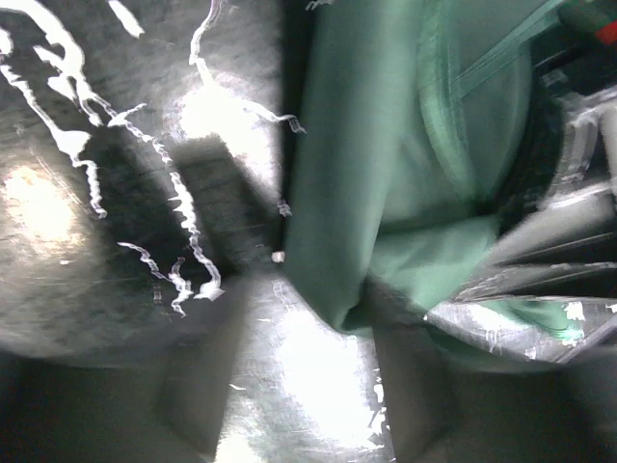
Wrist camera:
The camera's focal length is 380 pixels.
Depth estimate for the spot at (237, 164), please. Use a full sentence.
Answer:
From the viewpoint of this photo, the spot at (237, 164) is 5.4in away.
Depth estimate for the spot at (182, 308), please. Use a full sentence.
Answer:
From the viewpoint of this photo, the spot at (182, 308) is 5.7in away.
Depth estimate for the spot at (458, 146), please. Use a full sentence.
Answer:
From the viewpoint of this photo, the spot at (458, 146) is 6.3in away.
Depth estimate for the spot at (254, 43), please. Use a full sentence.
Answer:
From the viewpoint of this photo, the spot at (254, 43) is 4.9in away.
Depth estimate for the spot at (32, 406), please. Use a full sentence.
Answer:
From the viewpoint of this photo, the spot at (32, 406) is 1.6in away.
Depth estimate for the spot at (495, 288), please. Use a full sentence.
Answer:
From the viewpoint of this photo, the spot at (495, 288) is 6.8in away.
